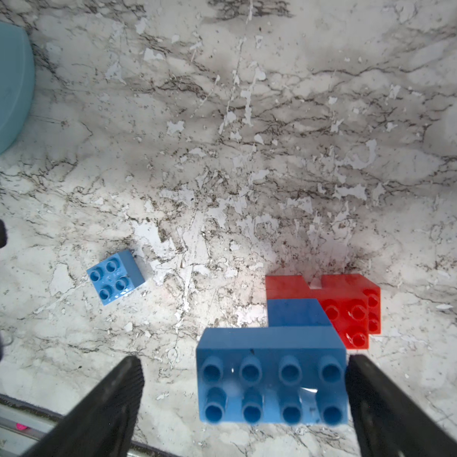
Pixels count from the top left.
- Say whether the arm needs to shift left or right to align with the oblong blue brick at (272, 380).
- right
